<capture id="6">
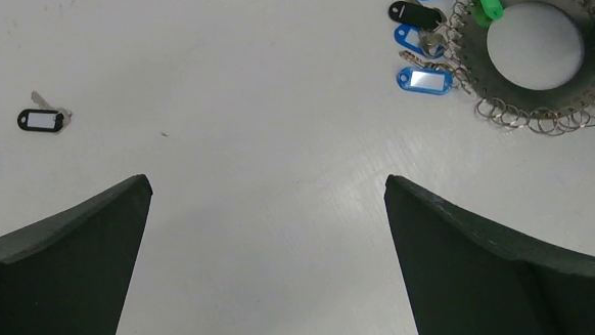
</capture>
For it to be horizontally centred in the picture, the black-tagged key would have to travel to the left.
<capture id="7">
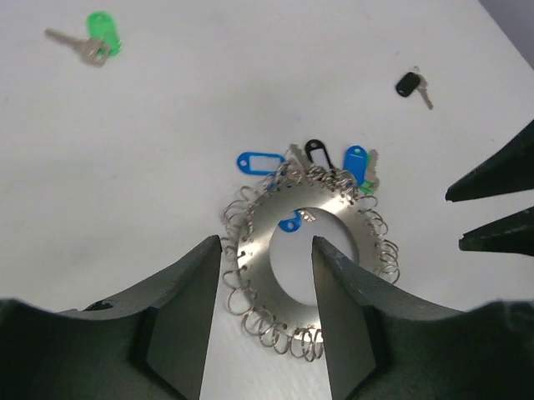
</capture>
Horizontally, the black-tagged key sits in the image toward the right.
